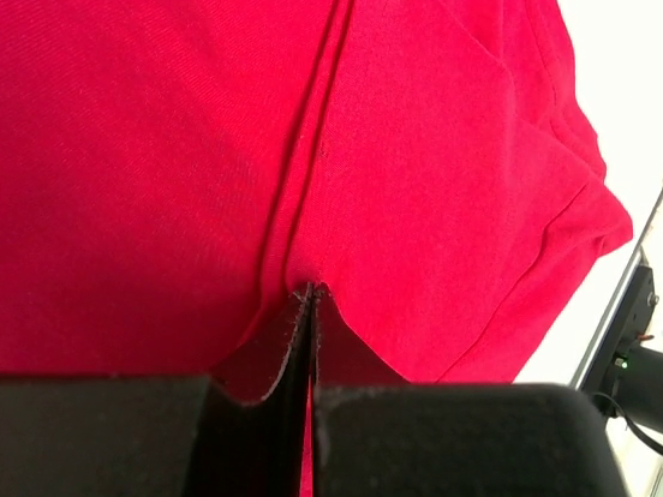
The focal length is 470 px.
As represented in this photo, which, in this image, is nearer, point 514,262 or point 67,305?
point 67,305

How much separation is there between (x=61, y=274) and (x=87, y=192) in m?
0.018

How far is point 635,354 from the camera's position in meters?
0.385

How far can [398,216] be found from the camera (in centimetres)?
16.4

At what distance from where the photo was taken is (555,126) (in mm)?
244

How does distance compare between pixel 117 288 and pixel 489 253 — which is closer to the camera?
pixel 117 288

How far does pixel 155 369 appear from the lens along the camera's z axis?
12.1 centimetres

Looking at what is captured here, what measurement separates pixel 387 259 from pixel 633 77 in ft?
0.908

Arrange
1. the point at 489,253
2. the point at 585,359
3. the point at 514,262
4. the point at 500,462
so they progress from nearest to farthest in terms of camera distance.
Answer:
the point at 500,462, the point at 489,253, the point at 514,262, the point at 585,359

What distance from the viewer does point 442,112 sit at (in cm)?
16.9

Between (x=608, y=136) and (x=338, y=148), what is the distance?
0.253 meters

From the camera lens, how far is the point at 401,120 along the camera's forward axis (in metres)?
0.157

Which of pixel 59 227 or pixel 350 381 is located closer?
pixel 350 381

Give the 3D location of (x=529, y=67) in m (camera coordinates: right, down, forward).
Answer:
(0.093, -0.085, 0.216)

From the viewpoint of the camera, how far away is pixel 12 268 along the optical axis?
0.310 feet

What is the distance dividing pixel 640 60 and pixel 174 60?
0.347m

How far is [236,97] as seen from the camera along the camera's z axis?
118 millimetres

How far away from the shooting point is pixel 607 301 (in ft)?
1.270

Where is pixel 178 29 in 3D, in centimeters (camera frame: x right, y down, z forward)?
(-3.5, -5.0, 10.5)

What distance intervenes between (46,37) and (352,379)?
87 millimetres

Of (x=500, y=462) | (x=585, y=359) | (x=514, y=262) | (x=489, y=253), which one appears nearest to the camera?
(x=500, y=462)

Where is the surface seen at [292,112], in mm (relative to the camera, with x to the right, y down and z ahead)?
(-11, -38, 129)

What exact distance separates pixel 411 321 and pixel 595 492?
0.501ft
